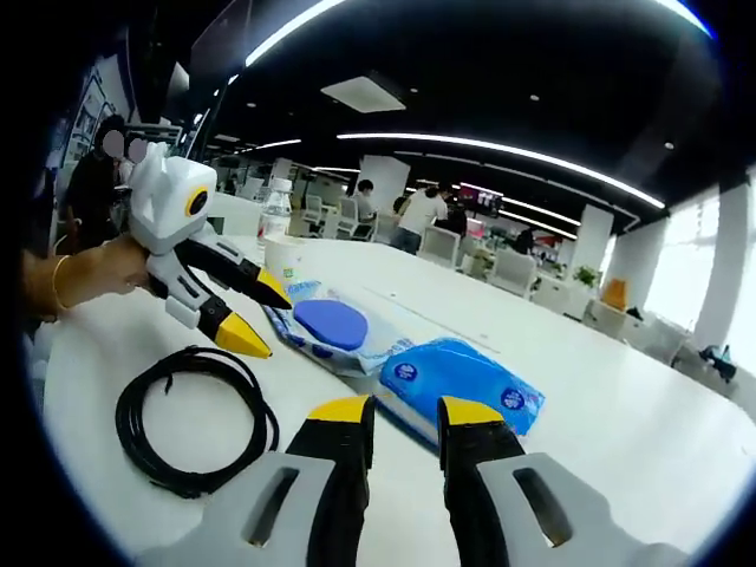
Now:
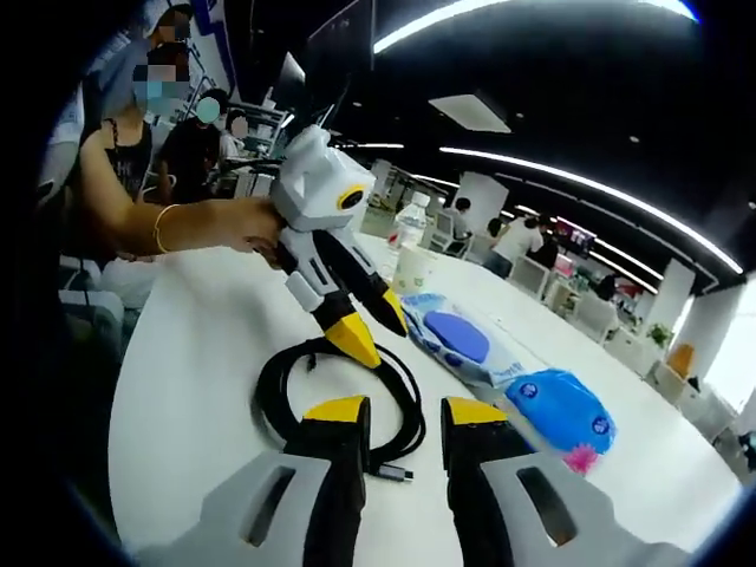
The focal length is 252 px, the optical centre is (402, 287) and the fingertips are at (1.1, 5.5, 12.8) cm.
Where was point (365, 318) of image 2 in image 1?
[246, 315]
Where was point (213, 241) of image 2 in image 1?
[99, 290]
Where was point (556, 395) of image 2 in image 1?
[444, 371]
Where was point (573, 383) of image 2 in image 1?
[463, 352]
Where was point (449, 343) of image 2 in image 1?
[318, 333]
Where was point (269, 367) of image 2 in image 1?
[124, 400]
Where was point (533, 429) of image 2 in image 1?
[419, 416]
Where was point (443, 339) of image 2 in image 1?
[312, 330]
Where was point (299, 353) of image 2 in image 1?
[152, 378]
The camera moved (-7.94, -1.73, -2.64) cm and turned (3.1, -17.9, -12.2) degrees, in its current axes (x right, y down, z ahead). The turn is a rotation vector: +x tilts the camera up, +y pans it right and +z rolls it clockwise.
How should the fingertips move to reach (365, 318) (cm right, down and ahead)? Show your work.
Match in image 1: (246, 315)
Lens distortion: too large to triangulate
Estimated depth ~ 32.7 cm
Right of the camera = (x - centre x) * depth / focal length = (365 - 402) * 32.7 / 252 = -4.8 cm
Down from the camera = (y - centre y) * depth / focal length = (318 - 287) * 32.7 / 252 = 4.0 cm
Offset = (right, down, depth) - fingertips = (-4.8, 4.0, 32.7) - (1.1, 5.5, 12.8) = (-5.9, -1.5, 19.9) cm
Would the fingertips close on that exact spot? no
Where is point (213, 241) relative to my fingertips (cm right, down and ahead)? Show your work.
Match in image 1: (99, 290)
Lens distortion: too large to triangulate
Estimated depth ~ 19.7 cm
Right of the camera ~ -19.1 cm
Down from the camera ~ -4.6 cm
Offset = (right, down, depth) - fingertips = (-19.1, -4.6, 19.7) - (1.1, 5.5, 12.8) = (-20.2, -10.1, 6.9) cm
Would the fingertips close on that exact spot? no
